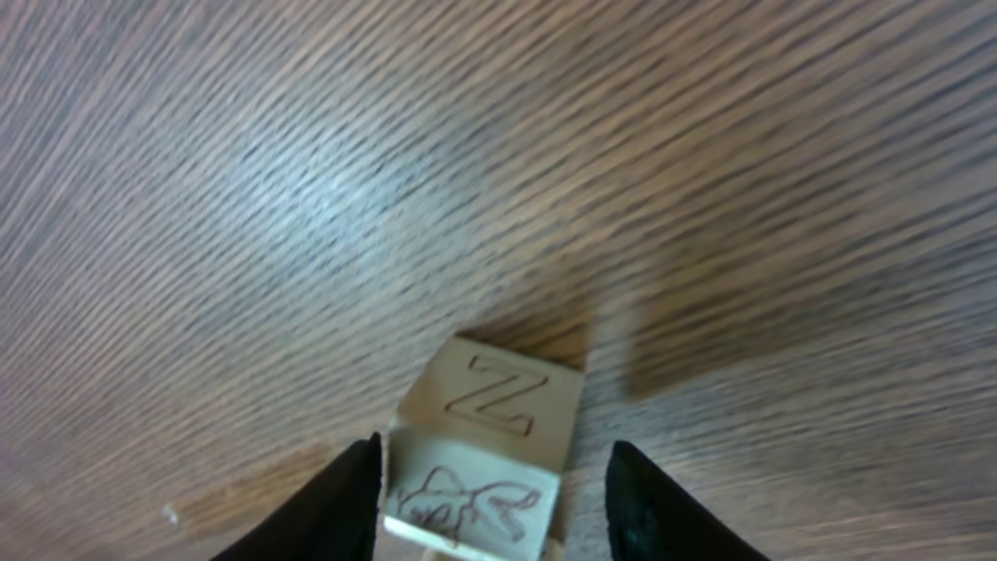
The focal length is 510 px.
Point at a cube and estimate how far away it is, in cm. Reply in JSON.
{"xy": [483, 423], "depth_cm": 9.0}
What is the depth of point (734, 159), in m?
0.082
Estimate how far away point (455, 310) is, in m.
0.109
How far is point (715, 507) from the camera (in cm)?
10.9
